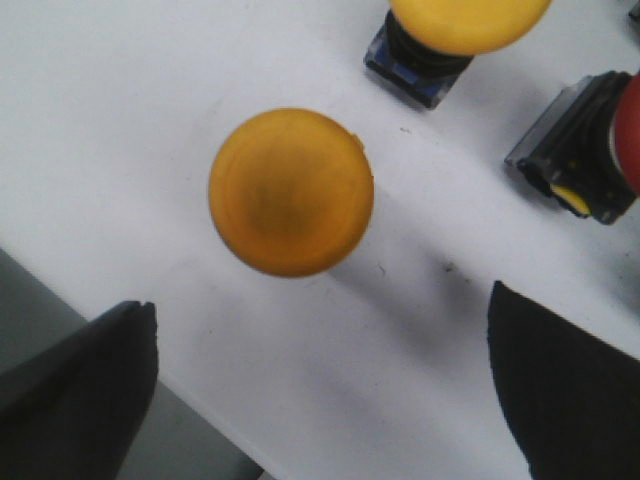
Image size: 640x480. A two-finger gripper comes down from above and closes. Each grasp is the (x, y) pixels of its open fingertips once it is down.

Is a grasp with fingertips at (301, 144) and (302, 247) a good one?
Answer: No

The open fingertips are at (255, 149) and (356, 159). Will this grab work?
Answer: No

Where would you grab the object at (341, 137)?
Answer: [[299, 302], [303, 87]]

